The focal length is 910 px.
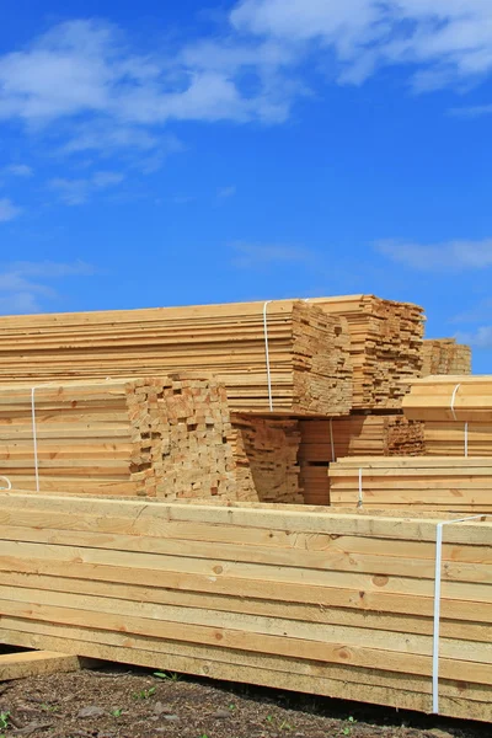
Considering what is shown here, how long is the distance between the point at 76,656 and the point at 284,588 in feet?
6.01

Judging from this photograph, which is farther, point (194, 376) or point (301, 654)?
point (194, 376)

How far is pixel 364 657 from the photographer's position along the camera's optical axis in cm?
521

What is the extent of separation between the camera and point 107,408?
26.9 feet

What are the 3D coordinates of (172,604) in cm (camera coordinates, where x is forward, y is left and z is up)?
(587, 47, -152)

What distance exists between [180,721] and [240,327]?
6589 mm

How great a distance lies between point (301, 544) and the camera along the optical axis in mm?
5391

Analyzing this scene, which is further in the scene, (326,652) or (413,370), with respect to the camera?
(413,370)

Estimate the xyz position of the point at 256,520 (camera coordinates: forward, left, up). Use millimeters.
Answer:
(5535, -64, -926)

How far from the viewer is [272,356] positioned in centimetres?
1109

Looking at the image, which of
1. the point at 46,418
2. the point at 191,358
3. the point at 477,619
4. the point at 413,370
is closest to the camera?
the point at 477,619

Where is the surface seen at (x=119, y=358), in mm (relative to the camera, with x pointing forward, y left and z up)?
(12023, 1670, 139)

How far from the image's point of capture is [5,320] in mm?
13070

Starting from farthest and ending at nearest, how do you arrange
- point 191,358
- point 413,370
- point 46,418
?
point 413,370 → point 191,358 → point 46,418

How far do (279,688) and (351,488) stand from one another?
4466 millimetres

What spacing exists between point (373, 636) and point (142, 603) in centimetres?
163

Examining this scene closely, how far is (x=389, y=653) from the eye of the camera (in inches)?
202

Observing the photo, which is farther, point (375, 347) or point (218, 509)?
point (375, 347)

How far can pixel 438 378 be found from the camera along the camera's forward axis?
35.7 ft

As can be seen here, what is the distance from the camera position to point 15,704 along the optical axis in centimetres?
562

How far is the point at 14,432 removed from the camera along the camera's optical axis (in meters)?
8.82

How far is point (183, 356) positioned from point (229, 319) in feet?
2.64

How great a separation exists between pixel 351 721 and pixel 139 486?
3.53 metres
